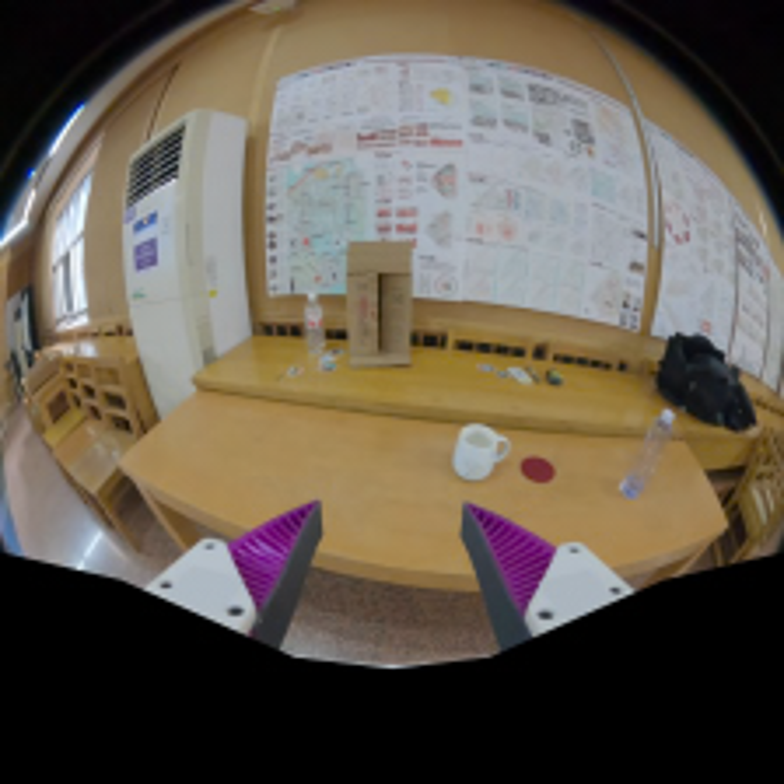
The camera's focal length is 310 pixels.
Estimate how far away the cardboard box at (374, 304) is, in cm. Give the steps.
True span: about 21.6 cm
Edge pixels: (348, 304), (411, 304)
Span in the image = 411 - 348 = 63 px
Distance = focal length * true span / span in the image = 310 * 21.6 / 63 = 106.3 cm
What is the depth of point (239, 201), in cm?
98.8
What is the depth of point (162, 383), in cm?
112.5
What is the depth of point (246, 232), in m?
1.127
